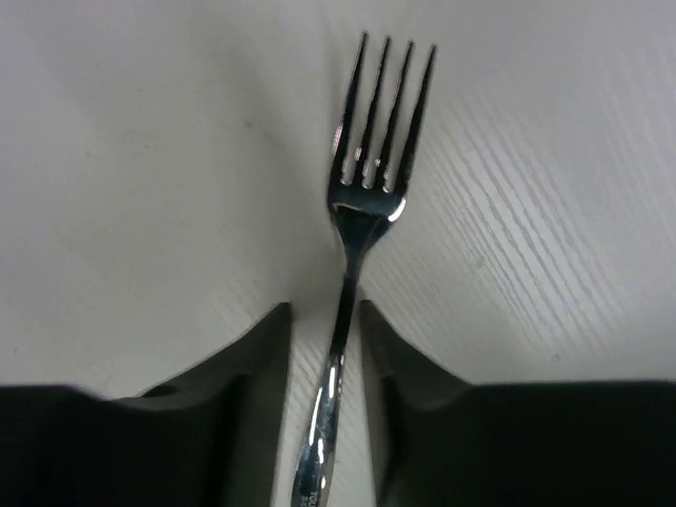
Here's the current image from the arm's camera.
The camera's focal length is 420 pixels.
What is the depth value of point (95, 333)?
roughly 6.2in
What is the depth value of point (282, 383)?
roughly 4.7in
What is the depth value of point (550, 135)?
roughly 5.2in
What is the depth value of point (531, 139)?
roughly 5.2in
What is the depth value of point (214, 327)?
roughly 6.1in
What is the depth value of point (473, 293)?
roughly 5.8in
